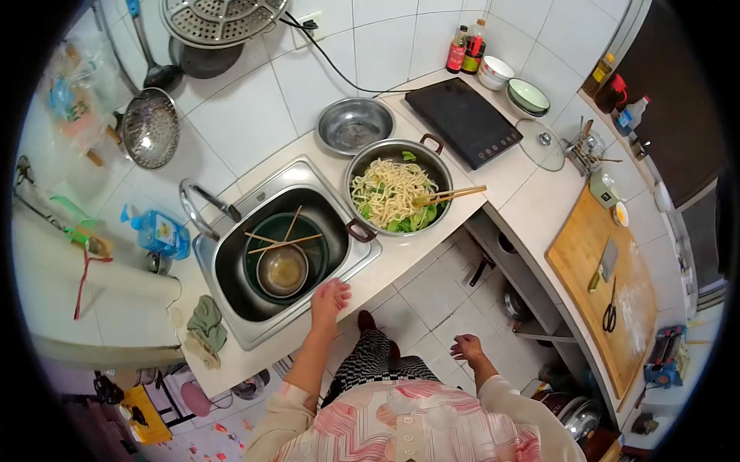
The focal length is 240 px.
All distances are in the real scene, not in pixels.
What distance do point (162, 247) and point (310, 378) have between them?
55.8 cm

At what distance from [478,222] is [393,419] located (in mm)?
974

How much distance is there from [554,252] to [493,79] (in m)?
0.71

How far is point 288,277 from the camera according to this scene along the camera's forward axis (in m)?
0.67

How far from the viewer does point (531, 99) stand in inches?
26.70

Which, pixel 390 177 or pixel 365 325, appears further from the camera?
pixel 365 325

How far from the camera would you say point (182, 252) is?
21.92 inches

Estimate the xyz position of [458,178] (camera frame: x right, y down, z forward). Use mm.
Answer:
(266, -135, 708)

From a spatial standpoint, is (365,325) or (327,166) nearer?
(327,166)

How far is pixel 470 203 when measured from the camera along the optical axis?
68.0cm

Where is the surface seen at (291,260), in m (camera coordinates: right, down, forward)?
(-0.254, 0.124, 0.694)

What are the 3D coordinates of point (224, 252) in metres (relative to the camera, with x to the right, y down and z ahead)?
(-0.454, 0.097, 0.612)

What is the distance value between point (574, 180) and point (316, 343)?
3.343ft

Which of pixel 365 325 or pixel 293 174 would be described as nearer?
pixel 293 174

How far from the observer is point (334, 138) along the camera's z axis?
2.397ft

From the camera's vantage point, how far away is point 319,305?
447 millimetres

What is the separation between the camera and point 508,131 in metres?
0.69

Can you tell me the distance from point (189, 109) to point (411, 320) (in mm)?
1333

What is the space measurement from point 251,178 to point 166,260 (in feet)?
1.31

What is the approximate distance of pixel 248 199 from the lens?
0.66m

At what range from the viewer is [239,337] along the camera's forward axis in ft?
1.63
